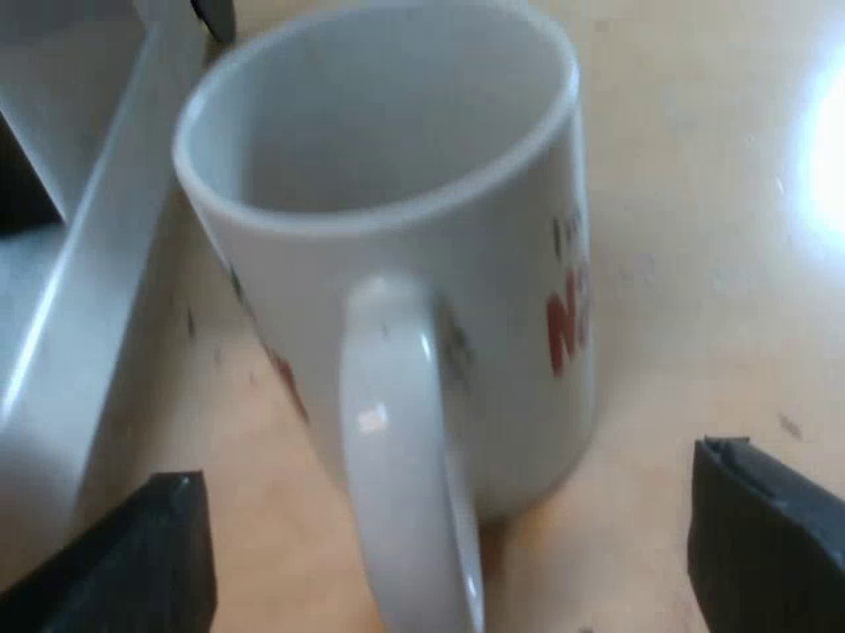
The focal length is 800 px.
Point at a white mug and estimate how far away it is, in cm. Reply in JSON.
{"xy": [379, 158], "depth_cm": 20.5}
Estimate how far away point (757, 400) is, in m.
0.21
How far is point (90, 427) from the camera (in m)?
0.21
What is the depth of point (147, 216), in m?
0.27
